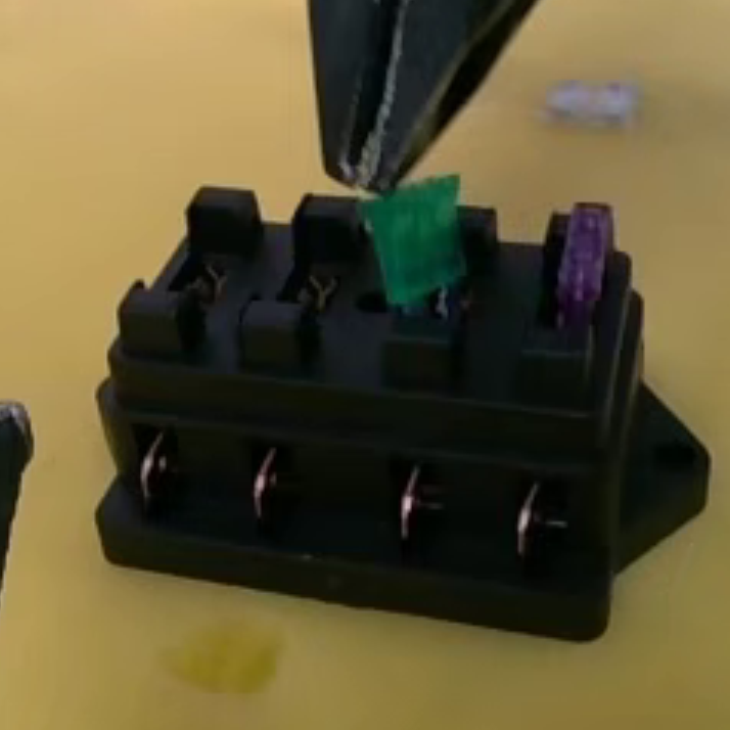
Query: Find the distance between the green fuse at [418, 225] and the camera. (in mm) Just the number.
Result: 141
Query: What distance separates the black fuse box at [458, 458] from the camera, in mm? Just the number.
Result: 138
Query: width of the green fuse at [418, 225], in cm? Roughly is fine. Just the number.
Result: 1
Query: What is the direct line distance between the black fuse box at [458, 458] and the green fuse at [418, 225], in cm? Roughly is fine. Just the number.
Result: 3
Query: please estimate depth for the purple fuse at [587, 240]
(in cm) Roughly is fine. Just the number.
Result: 13
